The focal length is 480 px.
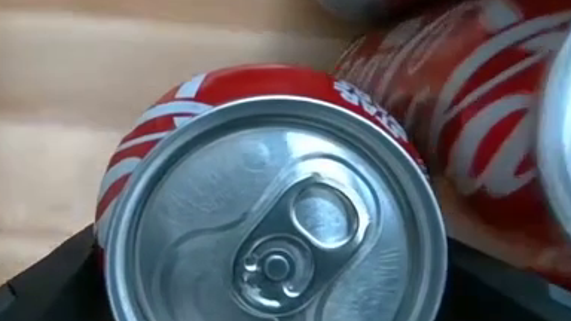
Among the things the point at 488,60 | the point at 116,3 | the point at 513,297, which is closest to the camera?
the point at 513,297

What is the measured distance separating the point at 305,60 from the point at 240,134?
12.5cm

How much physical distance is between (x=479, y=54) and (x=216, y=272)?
6.8 centimetres

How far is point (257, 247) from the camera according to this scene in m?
0.080

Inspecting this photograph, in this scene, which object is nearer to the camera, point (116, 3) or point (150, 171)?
point (150, 171)

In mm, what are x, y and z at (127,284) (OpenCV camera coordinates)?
(-26, 21, 77)

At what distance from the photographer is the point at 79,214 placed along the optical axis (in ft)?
0.629

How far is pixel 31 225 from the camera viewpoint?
0.189 m

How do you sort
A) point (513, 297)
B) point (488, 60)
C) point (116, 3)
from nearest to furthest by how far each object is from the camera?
point (513, 297) < point (488, 60) < point (116, 3)

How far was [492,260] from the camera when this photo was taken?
89mm

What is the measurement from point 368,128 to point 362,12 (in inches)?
4.36

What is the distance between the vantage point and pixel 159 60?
188 mm

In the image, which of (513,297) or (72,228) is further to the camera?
(72,228)

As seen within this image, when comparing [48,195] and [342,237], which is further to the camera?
[48,195]

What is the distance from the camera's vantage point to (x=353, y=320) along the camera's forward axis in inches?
3.28

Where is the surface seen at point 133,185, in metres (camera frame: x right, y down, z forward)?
(-0.025, 0.004, 0.077)

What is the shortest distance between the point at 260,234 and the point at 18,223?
0.153 meters

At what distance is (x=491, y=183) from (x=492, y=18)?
3.6 cm

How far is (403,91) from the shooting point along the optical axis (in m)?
0.125

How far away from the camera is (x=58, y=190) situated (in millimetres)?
189

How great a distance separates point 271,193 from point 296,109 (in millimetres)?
14

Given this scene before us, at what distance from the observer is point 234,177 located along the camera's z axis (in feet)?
0.262

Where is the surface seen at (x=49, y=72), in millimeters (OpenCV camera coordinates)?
(-94, -35, 182)
